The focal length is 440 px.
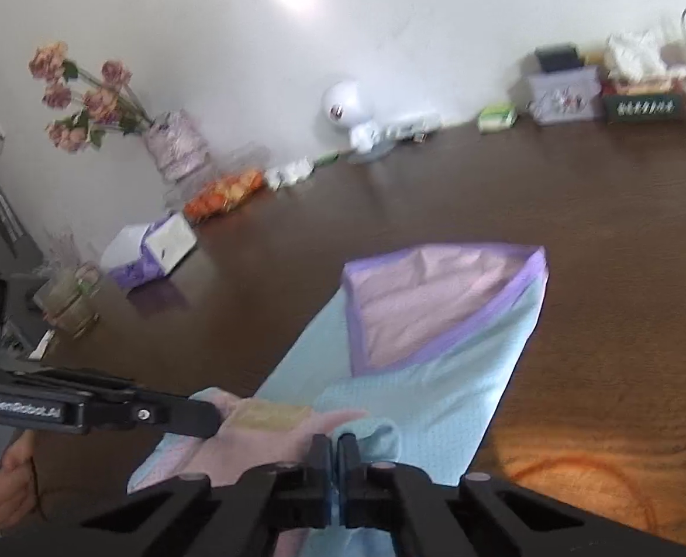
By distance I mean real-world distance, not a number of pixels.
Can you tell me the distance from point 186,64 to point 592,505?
3.362ft

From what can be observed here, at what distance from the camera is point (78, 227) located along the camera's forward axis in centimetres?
188.7

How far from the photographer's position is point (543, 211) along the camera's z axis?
1.062ft

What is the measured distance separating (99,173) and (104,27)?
684 millimetres

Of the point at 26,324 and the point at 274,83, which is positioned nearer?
the point at 274,83

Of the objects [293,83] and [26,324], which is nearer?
[293,83]

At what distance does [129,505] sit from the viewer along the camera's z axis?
0.222 feet

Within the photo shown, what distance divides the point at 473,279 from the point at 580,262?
74mm

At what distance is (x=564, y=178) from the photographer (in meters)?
0.35

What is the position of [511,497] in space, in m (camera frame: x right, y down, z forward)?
(0.035, 0.043, 0.075)

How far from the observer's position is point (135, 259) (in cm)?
62.8

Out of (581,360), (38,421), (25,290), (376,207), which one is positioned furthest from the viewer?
(25,290)

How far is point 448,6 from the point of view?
0.54 m

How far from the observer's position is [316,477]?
0.10 metres

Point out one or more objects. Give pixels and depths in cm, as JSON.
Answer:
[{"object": "garment", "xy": [427, 387], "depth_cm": 21.3}]

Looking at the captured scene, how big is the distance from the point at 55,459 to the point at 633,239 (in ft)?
1.76

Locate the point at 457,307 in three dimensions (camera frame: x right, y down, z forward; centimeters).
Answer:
(7.1, 1.7, 26.5)

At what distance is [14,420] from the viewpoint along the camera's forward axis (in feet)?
0.46
